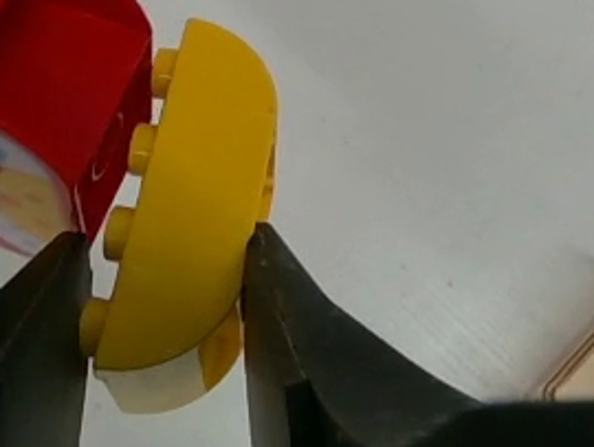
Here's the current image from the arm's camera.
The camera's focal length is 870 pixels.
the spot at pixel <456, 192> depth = 413 mm
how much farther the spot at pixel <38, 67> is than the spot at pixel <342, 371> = 42 mm
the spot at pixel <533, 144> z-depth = 416 mm
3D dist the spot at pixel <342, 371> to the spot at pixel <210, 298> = 47 mm
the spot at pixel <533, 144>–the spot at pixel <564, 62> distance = 44 mm
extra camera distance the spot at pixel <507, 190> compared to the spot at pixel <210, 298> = 280 mm
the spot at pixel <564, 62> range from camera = 424 mm
